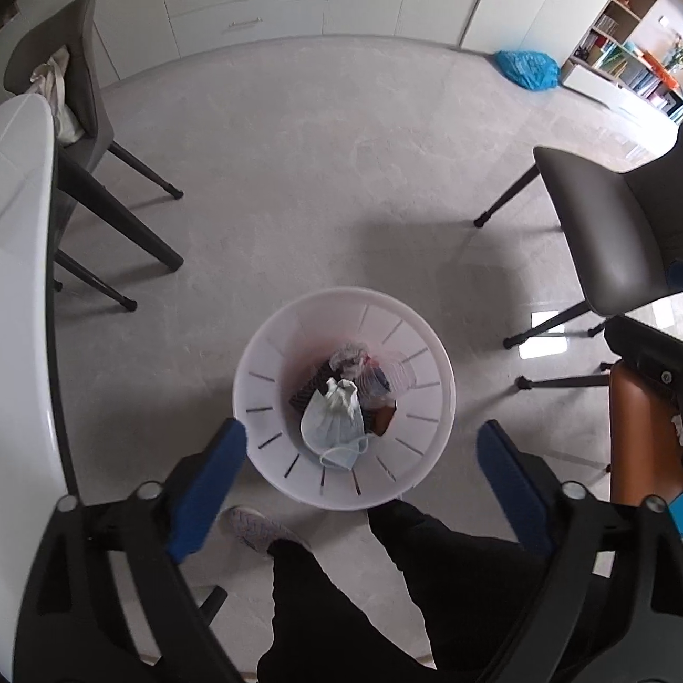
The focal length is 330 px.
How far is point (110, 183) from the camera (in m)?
0.902
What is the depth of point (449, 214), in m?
1.022
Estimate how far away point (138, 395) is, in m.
0.802
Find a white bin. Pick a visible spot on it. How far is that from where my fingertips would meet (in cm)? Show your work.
Where the fingertips would meet: pixel (360, 427), depth ≈ 13.1 cm
White bin: pixel (303, 333), depth ≈ 44.7 cm
Forward = object depth - fingertip depth = 44.7 - 13.1 = 31.6 cm
Right of the fingertips ≈ -7.9 cm
Down from the fingertips ≈ -4.7 cm
Straight-line distance = sqrt(forward^2 + right^2 + down^2) = sqrt(31.6^2 + (-7.9)^2 + (-4.7)^2) = 32.9 cm
